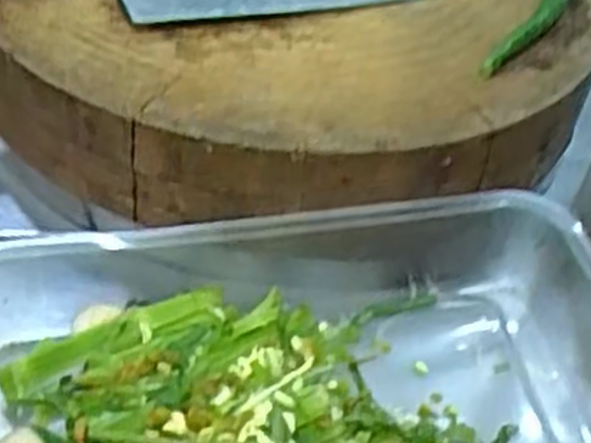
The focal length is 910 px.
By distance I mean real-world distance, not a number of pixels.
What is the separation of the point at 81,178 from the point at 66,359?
11.8 centimetres

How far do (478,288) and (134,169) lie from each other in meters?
0.212

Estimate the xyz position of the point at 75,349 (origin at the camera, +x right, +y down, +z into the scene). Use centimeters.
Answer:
(-11.3, 6.5, 46.9)

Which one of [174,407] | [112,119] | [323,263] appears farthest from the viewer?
[323,263]

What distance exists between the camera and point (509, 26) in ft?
1.842

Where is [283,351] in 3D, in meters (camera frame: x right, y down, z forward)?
(-0.006, 0.068, 0.478)

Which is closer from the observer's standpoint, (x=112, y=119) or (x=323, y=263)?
(x=112, y=119)

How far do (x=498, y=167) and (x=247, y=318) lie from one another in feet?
0.552

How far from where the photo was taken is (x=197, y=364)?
45.8 cm

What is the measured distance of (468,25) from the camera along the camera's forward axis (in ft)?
1.865

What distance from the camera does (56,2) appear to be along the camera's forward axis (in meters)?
0.545

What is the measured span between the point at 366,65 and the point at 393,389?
0.615 feet

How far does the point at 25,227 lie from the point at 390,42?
0.250 metres

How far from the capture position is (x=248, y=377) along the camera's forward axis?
17.94 inches

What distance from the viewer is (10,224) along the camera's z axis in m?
0.554

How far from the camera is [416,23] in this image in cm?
56.4

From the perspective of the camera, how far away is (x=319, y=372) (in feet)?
1.554

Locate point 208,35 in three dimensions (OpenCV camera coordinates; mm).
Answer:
(-52, -112, 540)

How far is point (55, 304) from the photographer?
20.18 inches

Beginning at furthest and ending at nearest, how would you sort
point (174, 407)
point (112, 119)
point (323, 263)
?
point (323, 263) → point (112, 119) → point (174, 407)

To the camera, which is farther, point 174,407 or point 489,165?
point 489,165

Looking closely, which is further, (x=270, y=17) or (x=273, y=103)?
(x=270, y=17)

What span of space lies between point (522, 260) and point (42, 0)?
328 millimetres
